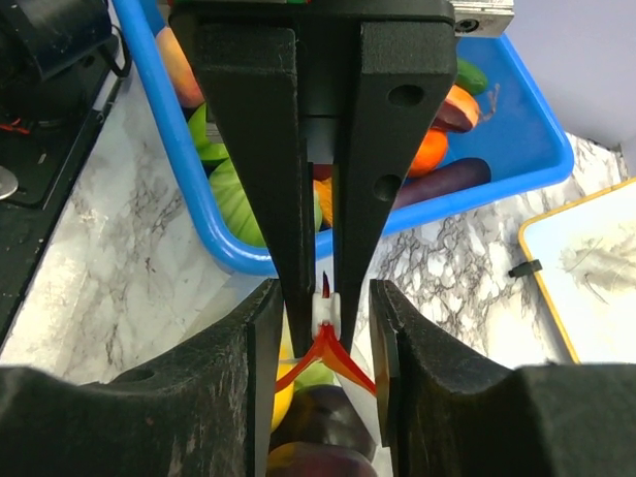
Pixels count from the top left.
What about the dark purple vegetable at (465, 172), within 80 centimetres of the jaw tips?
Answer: yes
